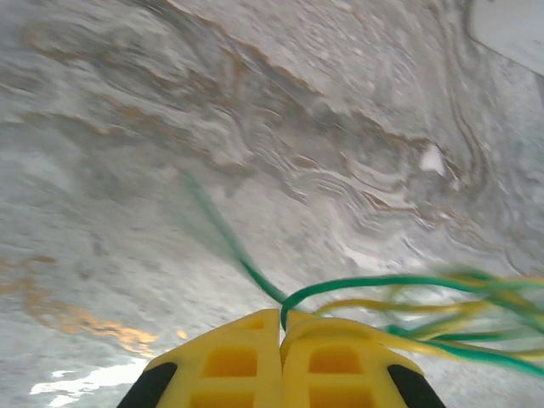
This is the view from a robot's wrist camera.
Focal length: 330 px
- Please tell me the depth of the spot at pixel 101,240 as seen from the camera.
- 12.6 centimeters
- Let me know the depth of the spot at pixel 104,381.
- 12.9 centimeters
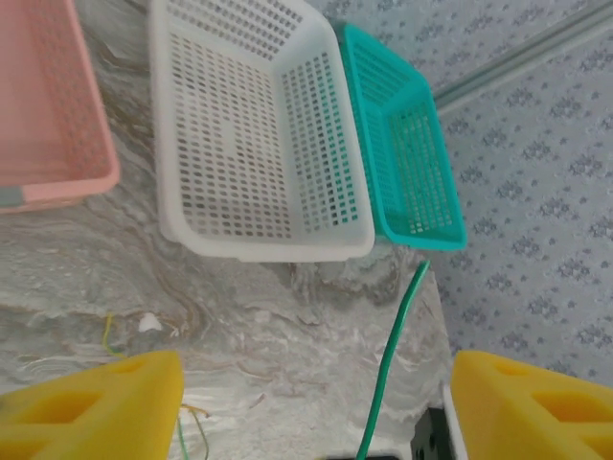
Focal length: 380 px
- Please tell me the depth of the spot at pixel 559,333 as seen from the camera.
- 66.8 centimeters
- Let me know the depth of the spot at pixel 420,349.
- 66.0 centimeters
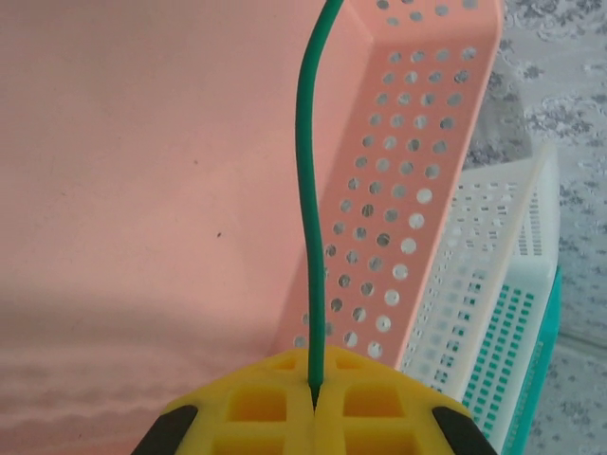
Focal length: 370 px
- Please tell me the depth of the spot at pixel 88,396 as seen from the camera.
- 15.6 centimeters
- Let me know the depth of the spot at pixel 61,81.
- 12.7 centimeters
